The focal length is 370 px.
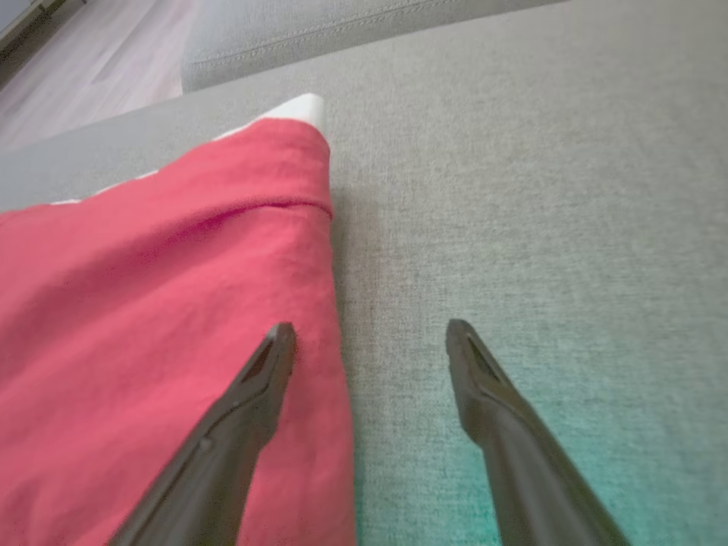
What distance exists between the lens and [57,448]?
0.332 feet

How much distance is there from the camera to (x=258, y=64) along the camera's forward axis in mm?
435

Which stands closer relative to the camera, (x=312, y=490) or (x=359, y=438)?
(x=312, y=490)

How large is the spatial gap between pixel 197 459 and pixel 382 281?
92 millimetres

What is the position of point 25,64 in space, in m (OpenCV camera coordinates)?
(-1.759, -1.086, 1.946)

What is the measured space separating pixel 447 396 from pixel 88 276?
12.5 centimetres

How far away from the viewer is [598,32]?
20.9cm

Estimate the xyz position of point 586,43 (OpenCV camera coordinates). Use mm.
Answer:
(119, -123, 205)

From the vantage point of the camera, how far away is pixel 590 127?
0.542 feet

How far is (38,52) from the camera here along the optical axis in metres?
2.000

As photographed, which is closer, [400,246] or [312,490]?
[312,490]

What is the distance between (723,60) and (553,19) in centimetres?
9.3

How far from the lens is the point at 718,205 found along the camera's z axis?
13.1 centimetres

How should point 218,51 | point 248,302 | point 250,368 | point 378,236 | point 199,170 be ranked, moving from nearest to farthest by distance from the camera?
point 250,368
point 248,302
point 199,170
point 378,236
point 218,51

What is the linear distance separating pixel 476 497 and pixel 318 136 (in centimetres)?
13.1

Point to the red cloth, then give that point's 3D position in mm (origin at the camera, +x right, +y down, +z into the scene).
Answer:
(122, 304), at (-80, 10, 123)

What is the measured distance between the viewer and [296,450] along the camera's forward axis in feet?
0.320

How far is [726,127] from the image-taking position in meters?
0.149
